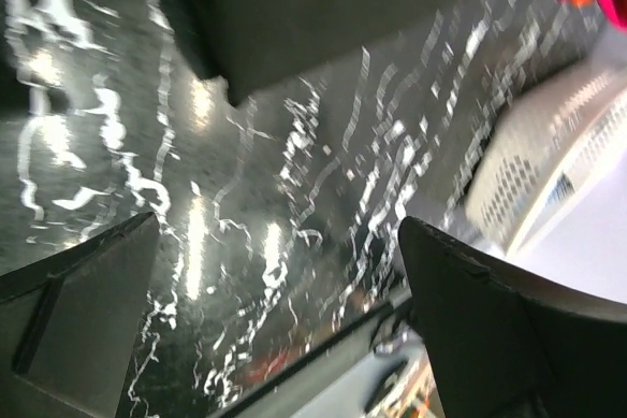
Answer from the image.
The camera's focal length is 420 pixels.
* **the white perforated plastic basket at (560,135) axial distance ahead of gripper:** 9.0 inches
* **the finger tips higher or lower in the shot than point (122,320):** higher
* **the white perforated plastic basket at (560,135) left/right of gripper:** right
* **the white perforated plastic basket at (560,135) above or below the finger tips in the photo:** above
